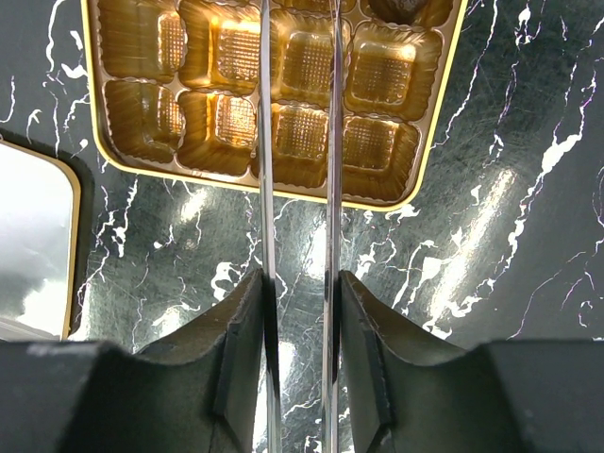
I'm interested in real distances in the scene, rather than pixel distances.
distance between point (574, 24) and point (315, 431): 366 millimeters
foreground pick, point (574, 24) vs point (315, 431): point (574, 24)
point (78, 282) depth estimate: 312 millimeters
